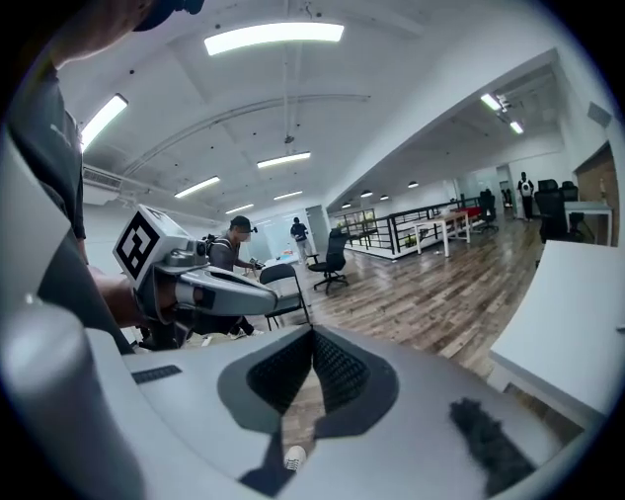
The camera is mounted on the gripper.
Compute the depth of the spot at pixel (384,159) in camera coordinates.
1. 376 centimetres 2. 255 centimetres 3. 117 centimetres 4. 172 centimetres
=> 2
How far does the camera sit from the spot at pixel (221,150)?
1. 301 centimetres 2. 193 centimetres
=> 1
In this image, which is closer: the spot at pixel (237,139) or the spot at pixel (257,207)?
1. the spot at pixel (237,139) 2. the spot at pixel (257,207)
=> 1
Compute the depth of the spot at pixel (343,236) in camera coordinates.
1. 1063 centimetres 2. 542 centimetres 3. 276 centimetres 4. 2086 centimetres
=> 3
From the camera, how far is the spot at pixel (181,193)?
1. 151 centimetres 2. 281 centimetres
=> 2
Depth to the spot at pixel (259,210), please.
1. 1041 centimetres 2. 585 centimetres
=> 2
